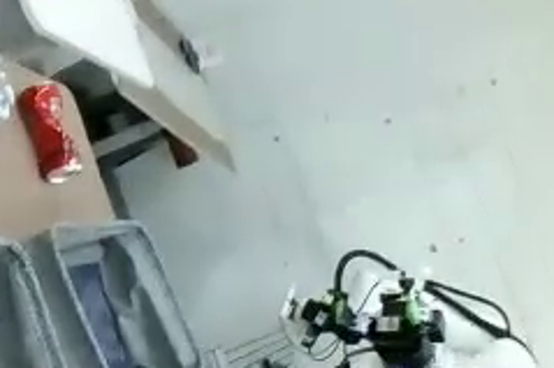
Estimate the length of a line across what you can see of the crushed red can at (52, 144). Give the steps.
Actual size ≈ 13.0 cm
Edges: (37, 84), (61, 181)
Size in the image = √((61 - 37)² + (181 - 84)²) = 100 px
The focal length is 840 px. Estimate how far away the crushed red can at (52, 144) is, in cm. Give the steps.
Distance = focal length × actual size / size in the image = 840 × 13.0 / 100 = 109.2 cm
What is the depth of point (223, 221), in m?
3.721
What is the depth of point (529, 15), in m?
3.300
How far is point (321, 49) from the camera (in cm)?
356.1
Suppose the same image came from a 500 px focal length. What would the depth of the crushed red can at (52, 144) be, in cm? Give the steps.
Distance = focal length × actual size / size in the image = 500 × 13.0 / 100 = 65.0 cm
